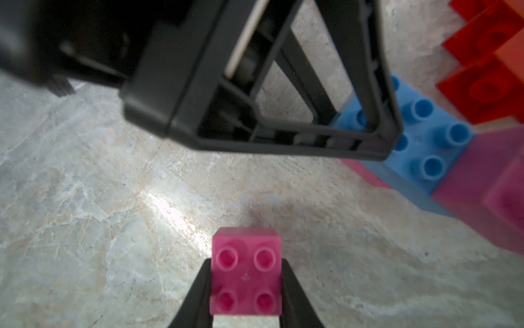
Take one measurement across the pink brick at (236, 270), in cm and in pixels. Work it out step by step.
Actual span: about 3.2 cm
Opposite edges: (211, 270), (280, 271)
Span in the image = sqrt((280 - 211)^2 + (271 - 270)^2) = 69 px
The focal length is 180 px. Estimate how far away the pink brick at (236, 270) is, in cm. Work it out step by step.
Distance from the camera = focal length * actual span / span in the image = 180 * 3.2 / 69 = 8.3 cm
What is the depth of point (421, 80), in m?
0.117
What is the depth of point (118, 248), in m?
0.135
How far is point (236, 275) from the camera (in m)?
0.084
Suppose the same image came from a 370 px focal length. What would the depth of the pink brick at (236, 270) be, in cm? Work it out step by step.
Distance from the camera = focal length * actual span / span in the image = 370 * 3.2 / 69 = 17.2 cm
